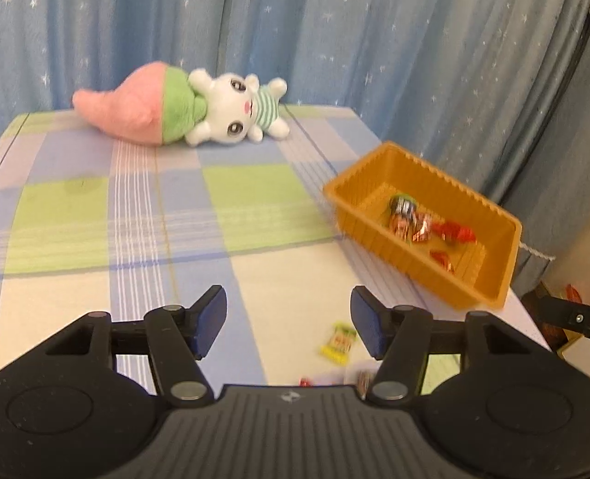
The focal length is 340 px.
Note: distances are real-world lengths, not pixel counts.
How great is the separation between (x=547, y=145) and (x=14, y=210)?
153.9 cm

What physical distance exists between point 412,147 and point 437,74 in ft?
0.82

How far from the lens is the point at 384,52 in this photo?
82.5cm

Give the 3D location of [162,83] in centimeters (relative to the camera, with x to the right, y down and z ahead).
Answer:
(-20.6, -23.8, 46.3)

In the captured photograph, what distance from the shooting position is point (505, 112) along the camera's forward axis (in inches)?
41.21

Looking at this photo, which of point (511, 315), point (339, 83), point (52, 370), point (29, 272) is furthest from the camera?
point (339, 83)

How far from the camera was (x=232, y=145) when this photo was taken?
57.7 cm

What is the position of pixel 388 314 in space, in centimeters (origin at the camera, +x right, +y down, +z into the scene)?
(3.0, 2.5, 10.8)

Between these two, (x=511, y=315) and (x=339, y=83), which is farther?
(x=339, y=83)

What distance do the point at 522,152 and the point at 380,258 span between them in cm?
108.8

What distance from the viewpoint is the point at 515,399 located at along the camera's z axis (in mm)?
53

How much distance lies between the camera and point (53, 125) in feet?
1.72

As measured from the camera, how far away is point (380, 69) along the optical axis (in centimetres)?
86.1

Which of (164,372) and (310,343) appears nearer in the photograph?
(164,372)

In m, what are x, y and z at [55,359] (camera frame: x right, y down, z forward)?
(-0.055, 0.029, 0.062)

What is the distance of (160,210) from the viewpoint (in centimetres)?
43.7

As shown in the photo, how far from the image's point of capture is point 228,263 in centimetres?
40.5

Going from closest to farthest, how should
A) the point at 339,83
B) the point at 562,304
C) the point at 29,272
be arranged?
1. the point at 562,304
2. the point at 29,272
3. the point at 339,83

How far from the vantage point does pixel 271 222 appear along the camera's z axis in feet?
1.53

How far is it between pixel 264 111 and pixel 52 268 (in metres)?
0.43

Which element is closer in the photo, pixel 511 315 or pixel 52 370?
pixel 52 370

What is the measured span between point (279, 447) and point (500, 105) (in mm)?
1377

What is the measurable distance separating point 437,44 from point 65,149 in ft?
3.08
